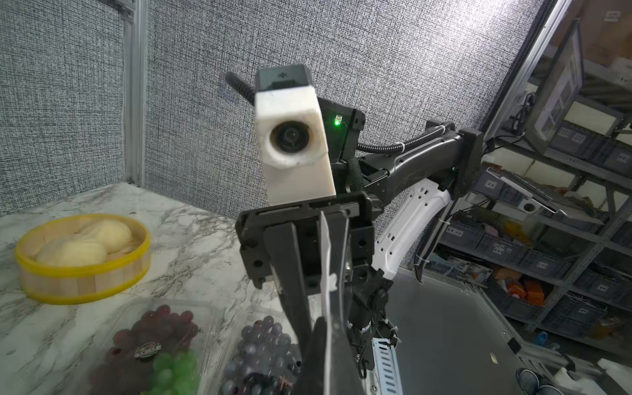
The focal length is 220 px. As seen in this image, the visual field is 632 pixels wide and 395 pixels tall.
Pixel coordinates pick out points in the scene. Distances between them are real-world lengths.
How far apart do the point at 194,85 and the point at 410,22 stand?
60.9 centimetres

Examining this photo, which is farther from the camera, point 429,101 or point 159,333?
point 429,101

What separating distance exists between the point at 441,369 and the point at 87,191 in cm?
97.1

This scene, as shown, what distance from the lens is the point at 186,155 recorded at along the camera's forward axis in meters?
0.70

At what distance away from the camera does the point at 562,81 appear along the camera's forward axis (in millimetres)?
496

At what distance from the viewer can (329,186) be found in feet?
0.47

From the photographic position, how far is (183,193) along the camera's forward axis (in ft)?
2.44

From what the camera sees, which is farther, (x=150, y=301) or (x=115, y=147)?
(x=115, y=147)

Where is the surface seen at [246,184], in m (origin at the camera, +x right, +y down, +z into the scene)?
(-0.253, -0.052, 0.727)

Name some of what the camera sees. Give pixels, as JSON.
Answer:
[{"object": "paper", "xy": [327, 267]}]

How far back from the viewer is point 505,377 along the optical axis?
0.51 metres

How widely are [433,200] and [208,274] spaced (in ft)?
1.58

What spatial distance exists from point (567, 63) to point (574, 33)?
0.206 feet

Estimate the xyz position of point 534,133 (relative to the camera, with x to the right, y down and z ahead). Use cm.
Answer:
(50.9, -15.4, 53.1)

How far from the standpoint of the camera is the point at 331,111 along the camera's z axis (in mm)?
206

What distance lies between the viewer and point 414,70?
1.942 feet

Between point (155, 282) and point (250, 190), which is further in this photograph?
point (250, 190)

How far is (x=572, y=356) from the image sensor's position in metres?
0.60
